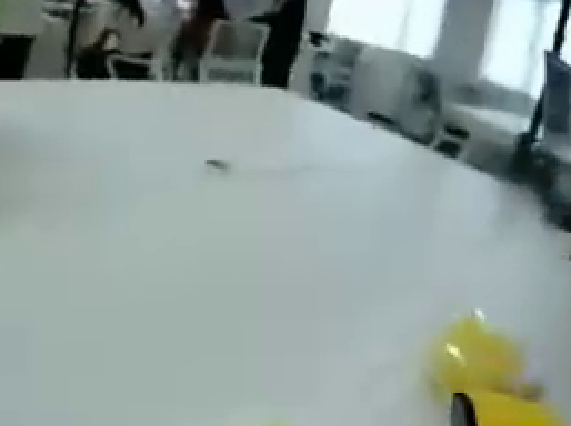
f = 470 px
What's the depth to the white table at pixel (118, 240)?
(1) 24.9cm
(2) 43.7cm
2
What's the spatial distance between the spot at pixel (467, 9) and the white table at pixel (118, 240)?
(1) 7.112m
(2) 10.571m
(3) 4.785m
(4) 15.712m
3
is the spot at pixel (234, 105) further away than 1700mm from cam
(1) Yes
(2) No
2
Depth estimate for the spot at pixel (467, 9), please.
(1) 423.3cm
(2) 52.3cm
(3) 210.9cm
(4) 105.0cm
1
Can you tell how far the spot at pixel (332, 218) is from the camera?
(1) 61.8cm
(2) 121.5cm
1
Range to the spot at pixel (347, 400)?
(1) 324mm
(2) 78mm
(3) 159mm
1
